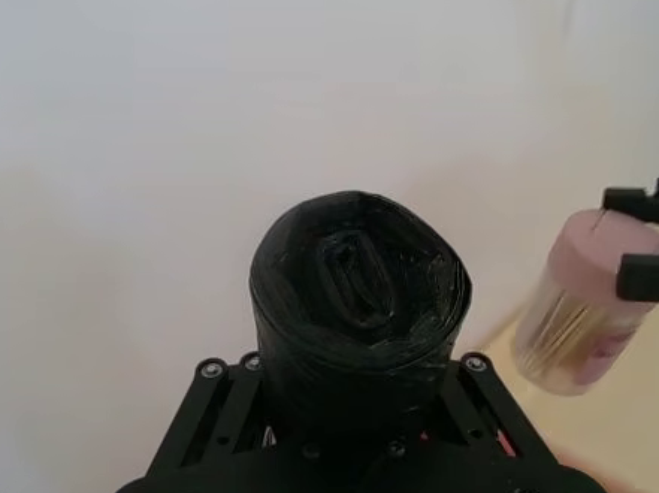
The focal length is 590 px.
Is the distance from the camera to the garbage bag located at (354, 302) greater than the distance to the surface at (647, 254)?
nope
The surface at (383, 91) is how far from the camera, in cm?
approximately 33.4 cm
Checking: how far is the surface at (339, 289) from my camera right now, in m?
approximately 0.116 m
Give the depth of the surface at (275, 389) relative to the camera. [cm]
approximately 12.8 cm
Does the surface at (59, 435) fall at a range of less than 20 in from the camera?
yep
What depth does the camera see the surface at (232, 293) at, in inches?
approximately 12.1 in
